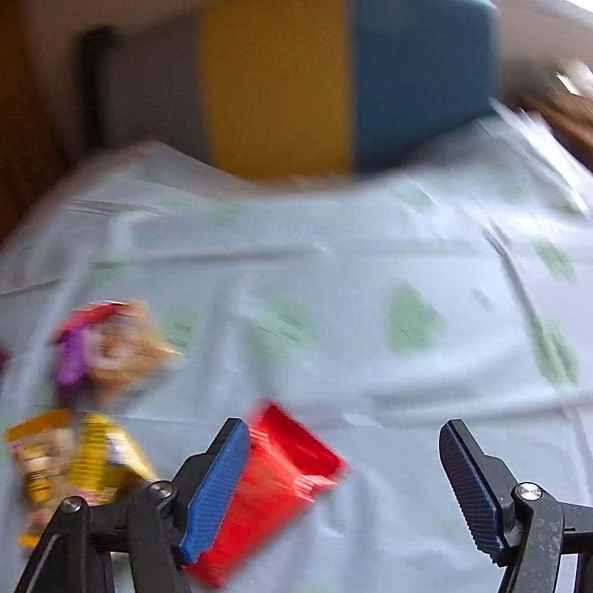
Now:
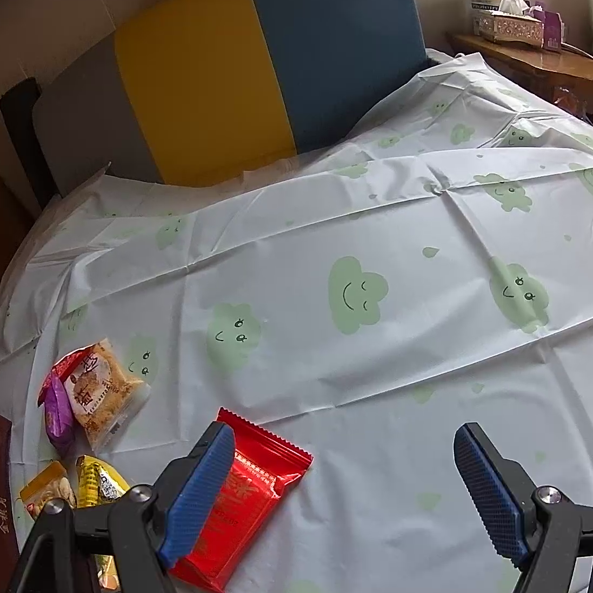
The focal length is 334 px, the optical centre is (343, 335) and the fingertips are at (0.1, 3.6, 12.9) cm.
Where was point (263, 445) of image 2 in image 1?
[299, 445]
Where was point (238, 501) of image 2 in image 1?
[266, 497]
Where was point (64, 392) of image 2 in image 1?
[80, 340]
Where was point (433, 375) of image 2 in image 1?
[471, 411]
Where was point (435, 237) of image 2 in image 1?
[488, 284]
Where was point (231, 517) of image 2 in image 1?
[256, 512]
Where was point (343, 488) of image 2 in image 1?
[371, 501]
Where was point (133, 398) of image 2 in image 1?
[163, 366]
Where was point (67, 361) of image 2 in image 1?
[93, 310]
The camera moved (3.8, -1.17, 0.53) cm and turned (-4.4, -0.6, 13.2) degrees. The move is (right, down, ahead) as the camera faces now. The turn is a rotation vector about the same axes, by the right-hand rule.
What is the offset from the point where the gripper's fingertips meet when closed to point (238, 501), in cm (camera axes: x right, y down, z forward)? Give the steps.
Match in image 1: (266, 497)
Lens distortion: too large to triangulate
Depth by eye ≈ 16.2 cm
Right of the camera ≈ -5.8 cm
Down from the camera ≈ 9.3 cm
From the fingertips = (right, down, depth) − fingertips = (-5.8, 9.3, 16.2) − (0.1, 3.6, 12.9) = (-5.9, 5.7, 3.3) cm
Between the fingers? no
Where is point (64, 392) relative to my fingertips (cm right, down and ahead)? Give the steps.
Match in image 1: (80, 340)
Lens distortion: too large to triangulate
Depth by eye ≈ 20.2 cm
Right of the camera ≈ -23.3 cm
Down from the camera ≈ 4.7 cm
From the fingertips = (right, down, depth) − fingertips = (-23.3, 4.7, 20.2) − (0.1, 3.6, 12.9) = (-23.4, 1.1, 7.3) cm
Between the fingers? no
